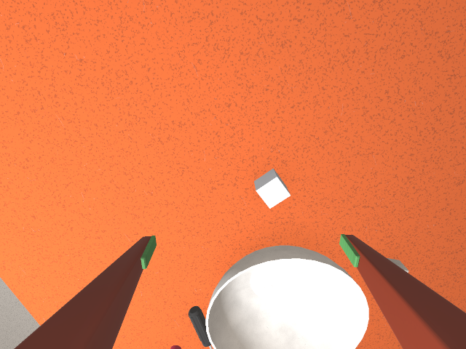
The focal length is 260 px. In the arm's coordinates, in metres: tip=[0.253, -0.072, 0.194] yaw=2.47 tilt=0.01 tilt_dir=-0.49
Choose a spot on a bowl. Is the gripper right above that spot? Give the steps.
Bowl: pixel (286, 303)
Where the gripper would land: (239, 143)
Offset right in the image ≈ 0.073 m
Offset up in the image ≈ -0.251 m
Image right, in the arm's axes = (cos(yaw), sin(yaw)) = (cos(2.47), sin(2.47)) = (-0.783, 0.622)
Image up, in the arm's axes = (-sin(yaw), cos(yaw)) = (-0.622, -0.783)
Move = offset right * image right + offset up * image up = 0.073 * (-0.783, 0.622) + (-0.251) * (-0.622, -0.783) = (0.099, 0.242) m
Goal = tip + move = (0.253, -0.072) + (0.099, 0.242) = (0.352, 0.170) m
Length of the move = sqrt(0.099^2 + 0.242^2) = 0.261 m
Lined up (within 0.02 m)? 0.261 >= 0.02, so no
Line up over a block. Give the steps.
Block: pixel (271, 188)
Where the gripper would land: (239, 143)
Offset right in the image ≈ 0.038 m
Offset up in the image ≈ -0.048 m
Image right, in the arm's axes = (cos(yaw), sin(yaw)) = (cos(2.47), sin(2.47)) = (-0.783, 0.622)
Image up, in the arm's axes = (-sin(yaw), cos(yaw)) = (-0.622, -0.783)
Move = offset right * image right + offset up * image up = 0.038 * (-0.783, 0.622) + (-0.048) * (-0.622, -0.783) = (0.000, 0.061) m
Goal = tip + move = (0.253, -0.072) + (0.000, 0.061) = (0.253, -0.011) m
Length of the move = sqrt(0.000^2 + 0.061^2) = 0.061 m
Lined up to begin with (within 0.02 m)? 0.061 >= 0.02, so no
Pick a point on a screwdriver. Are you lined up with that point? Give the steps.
Screwdriver: pixel (199, 325)
Where the gripper would land: (239, 143)
Offset right in the image ≈ -0.060 m
Offset up in the image ≈ -0.279 m
Image right, in the arm's axes = (cos(yaw), sin(yaw)) = (cos(2.47), sin(2.47)) = (-0.783, 0.622)
Image up, in the arm's axes = (-sin(yaw), cos(yaw)) = (-0.622, -0.783)
Move = offset right * image right + offset up * image up = -0.060 * (-0.783, 0.622) + (-0.279) * (-0.622, -0.783) = (0.221, 0.181) m
Goal = tip + move = (0.253, -0.072) + (0.221, 0.181) = (0.474, 0.109) m
Length of the move = sqrt(0.221^2 + 0.181^2) = 0.286 m
Lined up (within 0.02 m)? 0.286 >= 0.02, so no
